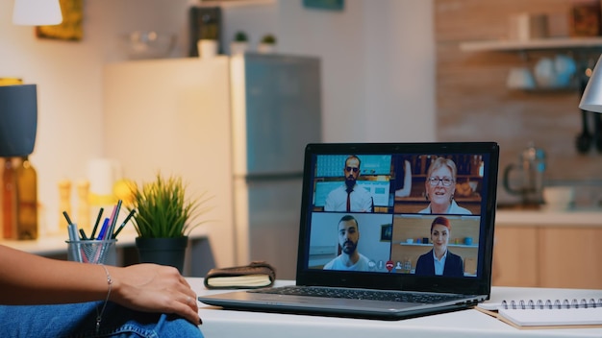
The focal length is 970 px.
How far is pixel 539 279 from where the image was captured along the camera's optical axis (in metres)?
4.25

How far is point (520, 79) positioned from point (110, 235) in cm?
314

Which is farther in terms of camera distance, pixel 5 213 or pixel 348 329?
pixel 5 213

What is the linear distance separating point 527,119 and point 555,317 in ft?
11.3

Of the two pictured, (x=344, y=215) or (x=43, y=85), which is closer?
(x=344, y=215)

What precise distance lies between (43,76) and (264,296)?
2.75 meters

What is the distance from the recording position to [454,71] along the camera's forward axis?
16.4ft

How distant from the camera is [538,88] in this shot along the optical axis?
4773 millimetres

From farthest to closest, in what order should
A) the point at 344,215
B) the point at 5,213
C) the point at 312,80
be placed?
the point at 312,80
the point at 5,213
the point at 344,215

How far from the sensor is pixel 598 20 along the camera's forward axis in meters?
4.57

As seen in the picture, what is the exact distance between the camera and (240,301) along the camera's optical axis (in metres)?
1.69

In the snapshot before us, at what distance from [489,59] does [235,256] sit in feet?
5.51

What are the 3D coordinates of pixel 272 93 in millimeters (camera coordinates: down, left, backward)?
(-343, 129, -4402)

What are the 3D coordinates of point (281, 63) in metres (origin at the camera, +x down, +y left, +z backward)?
(-0.48, 0.09, -4.45)

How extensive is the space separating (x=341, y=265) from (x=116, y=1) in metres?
3.05

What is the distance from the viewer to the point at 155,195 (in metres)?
2.16

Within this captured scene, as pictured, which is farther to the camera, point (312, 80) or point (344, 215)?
point (312, 80)

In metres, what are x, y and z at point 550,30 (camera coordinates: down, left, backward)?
(-0.68, -1.21, -4.71)

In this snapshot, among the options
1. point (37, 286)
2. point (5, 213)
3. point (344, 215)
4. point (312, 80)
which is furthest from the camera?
point (312, 80)

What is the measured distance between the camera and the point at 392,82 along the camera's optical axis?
17.1ft

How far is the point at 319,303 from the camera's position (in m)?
1.64

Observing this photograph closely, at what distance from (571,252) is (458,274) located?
256 centimetres

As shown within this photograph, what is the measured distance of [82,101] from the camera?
445 centimetres
